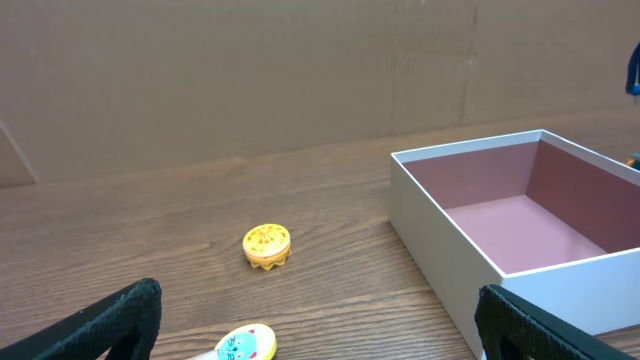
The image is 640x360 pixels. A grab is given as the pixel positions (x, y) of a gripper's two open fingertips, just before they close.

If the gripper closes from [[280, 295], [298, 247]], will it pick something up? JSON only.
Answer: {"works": false, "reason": "slips"}

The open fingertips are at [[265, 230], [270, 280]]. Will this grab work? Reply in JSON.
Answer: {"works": true}

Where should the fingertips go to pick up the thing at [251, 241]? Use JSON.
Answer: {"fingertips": [[237, 260], [299, 244]]}

